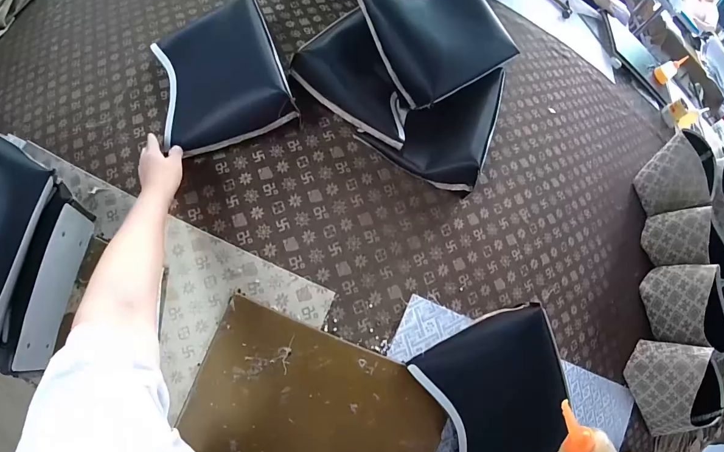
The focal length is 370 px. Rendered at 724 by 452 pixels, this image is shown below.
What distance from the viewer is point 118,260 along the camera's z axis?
1.029 feet

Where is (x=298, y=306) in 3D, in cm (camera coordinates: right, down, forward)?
(-9.7, 12.7, 56.8)

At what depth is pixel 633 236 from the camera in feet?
2.615

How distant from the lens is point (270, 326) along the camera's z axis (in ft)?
1.776

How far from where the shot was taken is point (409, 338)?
23.38 inches

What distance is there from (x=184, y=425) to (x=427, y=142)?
0.625m

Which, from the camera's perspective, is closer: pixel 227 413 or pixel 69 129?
pixel 227 413

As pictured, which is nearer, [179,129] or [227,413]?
[227,413]

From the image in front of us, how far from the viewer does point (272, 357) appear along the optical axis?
526 millimetres

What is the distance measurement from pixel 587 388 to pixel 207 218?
83.3cm

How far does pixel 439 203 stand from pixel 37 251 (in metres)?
0.682

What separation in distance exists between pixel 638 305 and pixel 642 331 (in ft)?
0.221

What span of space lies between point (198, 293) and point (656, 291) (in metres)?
0.987

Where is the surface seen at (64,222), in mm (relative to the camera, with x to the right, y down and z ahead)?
(-437, -6, 423)

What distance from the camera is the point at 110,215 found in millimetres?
534

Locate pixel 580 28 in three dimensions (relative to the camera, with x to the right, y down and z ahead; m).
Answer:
(0.791, -0.682, 1.009)

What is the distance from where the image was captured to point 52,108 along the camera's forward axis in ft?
1.858

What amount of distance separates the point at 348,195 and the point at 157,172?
0.317 m

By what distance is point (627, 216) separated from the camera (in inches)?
31.83

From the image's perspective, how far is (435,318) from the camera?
0.614 m
